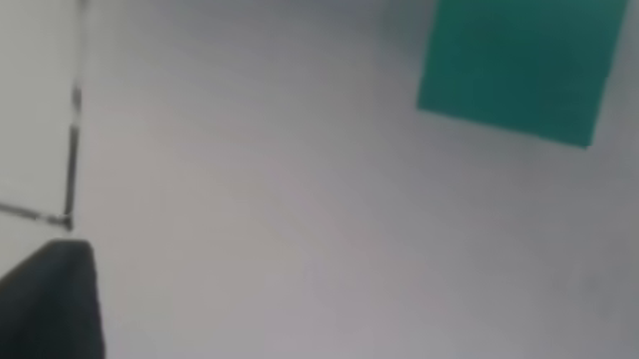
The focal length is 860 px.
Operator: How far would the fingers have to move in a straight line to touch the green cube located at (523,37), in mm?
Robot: approx. 82 millimeters
